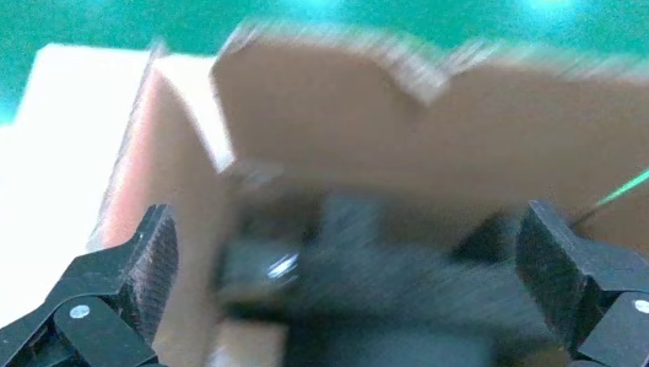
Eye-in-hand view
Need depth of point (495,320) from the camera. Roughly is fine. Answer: 34 cm
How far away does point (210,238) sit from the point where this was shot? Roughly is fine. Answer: 35 cm
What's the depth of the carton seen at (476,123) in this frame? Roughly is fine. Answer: 28 cm
